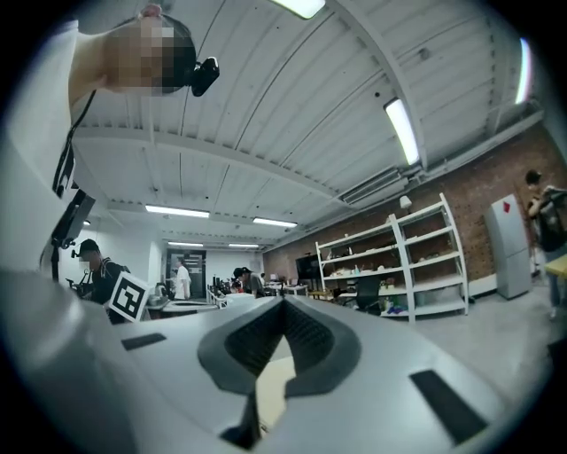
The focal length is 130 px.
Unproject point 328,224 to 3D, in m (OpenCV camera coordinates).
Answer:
(1.275, -0.141, 3.860)

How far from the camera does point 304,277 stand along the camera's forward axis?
4.155m

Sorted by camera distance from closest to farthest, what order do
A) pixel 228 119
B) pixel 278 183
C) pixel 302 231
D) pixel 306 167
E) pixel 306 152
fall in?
pixel 228 119 < pixel 306 152 < pixel 306 167 < pixel 278 183 < pixel 302 231

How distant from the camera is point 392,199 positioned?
2.485 meters

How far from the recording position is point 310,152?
1.766 m

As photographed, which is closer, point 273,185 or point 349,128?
point 349,128

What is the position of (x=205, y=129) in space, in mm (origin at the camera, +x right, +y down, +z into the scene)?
(-919, -1157, 1209)

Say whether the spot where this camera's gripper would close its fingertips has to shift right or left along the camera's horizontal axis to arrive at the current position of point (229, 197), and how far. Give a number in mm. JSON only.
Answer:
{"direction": "left", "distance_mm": 1119}

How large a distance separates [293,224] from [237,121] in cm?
250.6

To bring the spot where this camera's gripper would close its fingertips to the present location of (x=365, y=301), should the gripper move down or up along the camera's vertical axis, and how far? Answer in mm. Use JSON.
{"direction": "down", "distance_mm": 1122}

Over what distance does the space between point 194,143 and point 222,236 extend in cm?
379.1

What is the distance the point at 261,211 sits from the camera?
334.4cm

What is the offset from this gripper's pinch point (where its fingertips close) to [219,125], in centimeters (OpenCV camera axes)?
(-73.8, -123.0, 109.3)

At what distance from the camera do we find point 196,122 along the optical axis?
42.96 inches

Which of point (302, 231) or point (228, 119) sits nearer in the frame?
point (228, 119)

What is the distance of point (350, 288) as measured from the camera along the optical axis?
266.8 centimetres

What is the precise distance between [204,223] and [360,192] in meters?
4.087

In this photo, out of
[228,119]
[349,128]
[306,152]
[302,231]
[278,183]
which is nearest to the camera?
[228,119]

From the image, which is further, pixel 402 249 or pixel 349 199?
pixel 349 199

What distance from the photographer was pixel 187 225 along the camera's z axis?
3516 mm

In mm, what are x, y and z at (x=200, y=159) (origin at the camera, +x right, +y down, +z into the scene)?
(-1188, -990, 1574)

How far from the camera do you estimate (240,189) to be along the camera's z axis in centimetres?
238.9

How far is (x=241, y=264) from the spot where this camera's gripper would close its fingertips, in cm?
536.3

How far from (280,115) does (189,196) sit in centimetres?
223.5

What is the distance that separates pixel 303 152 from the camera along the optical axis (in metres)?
1.762

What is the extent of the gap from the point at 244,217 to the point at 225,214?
534 mm

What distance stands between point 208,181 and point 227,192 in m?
0.456
